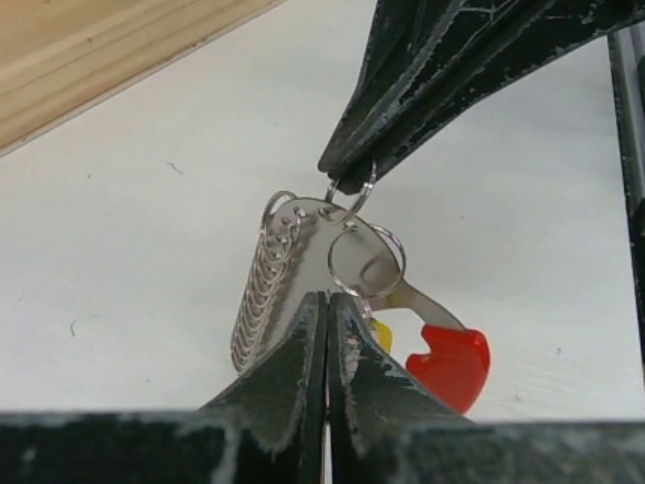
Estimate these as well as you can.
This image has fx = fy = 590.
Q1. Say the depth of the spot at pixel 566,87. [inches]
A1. The depth is 18.7 inches.

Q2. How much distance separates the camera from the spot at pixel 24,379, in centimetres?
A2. Roughly 30.6 centimetres from the viewpoint.

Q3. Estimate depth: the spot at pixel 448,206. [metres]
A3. Roughly 0.387 metres from the viewpoint.

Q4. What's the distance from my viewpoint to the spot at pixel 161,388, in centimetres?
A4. Roughly 30.2 centimetres.

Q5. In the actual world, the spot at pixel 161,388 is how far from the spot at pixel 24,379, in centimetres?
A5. Roughly 7.2 centimetres in a straight line.

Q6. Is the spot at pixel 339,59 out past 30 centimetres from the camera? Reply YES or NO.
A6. YES.

